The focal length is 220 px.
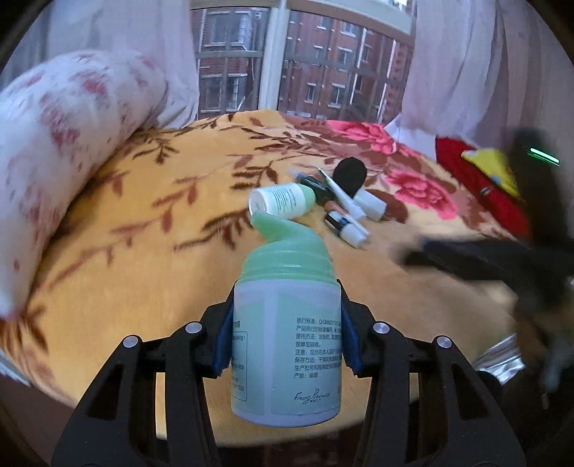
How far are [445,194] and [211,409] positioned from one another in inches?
23.34

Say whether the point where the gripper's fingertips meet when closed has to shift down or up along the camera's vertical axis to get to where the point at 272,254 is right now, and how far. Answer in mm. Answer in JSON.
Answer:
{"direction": "up", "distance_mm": 26}

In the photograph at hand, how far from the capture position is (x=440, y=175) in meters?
0.527

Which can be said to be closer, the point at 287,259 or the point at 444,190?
the point at 287,259

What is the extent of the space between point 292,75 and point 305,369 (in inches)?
31.22

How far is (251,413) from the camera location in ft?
0.193

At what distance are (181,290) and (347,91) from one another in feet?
2.696

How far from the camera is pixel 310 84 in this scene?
64.0 centimetres

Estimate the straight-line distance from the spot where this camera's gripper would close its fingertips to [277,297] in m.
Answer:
0.052

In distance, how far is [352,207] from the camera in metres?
0.303

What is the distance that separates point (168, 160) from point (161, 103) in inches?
11.75

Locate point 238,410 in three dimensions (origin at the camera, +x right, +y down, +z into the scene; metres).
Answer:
(-0.019, 0.067, 0.063)

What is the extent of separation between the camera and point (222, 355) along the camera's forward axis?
70 mm

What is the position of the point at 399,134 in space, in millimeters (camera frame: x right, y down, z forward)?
(372, -330, 621)

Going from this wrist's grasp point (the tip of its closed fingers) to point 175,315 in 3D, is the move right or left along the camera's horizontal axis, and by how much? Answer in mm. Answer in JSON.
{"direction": "left", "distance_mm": 88}

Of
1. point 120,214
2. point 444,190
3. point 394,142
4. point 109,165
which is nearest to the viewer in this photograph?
point 120,214

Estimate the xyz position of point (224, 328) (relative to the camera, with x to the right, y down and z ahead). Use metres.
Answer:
(-0.026, 0.038, 0.080)

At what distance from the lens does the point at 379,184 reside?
407 mm

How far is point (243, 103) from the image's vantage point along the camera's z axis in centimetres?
61.3

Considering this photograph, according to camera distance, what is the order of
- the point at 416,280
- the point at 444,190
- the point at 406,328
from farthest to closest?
the point at 444,190 → the point at 416,280 → the point at 406,328

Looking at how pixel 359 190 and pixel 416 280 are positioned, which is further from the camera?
pixel 359 190

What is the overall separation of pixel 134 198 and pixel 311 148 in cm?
38.2

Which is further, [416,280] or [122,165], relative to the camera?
[122,165]

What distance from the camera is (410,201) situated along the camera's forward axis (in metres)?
0.382

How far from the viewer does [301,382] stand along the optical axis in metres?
0.064

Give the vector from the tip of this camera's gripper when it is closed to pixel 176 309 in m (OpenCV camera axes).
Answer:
(-0.089, 0.026, 0.021)

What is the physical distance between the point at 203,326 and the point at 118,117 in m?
0.419
